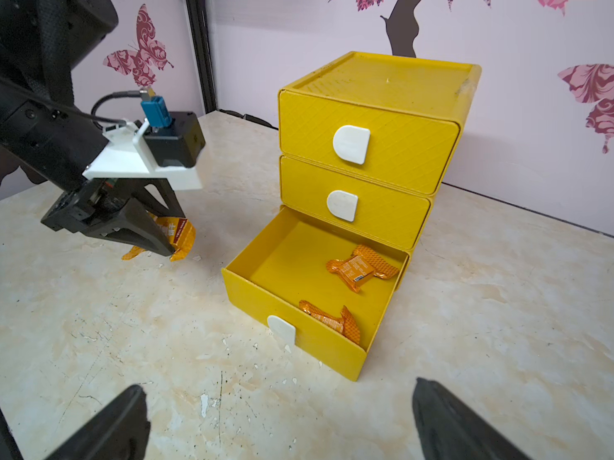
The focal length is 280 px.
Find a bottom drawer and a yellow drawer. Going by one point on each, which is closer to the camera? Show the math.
Bottom drawer: at (276, 275), depth ≈ 41.7 cm
Yellow drawer: at (401, 97), depth ≈ 29.8 cm
Comparison: 29.8 < 41.7
Answer: yellow drawer
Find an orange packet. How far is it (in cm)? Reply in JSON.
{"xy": [177, 228], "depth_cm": 30.0}
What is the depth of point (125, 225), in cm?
24.2
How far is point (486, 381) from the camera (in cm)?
30.9
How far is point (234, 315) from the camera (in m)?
0.371
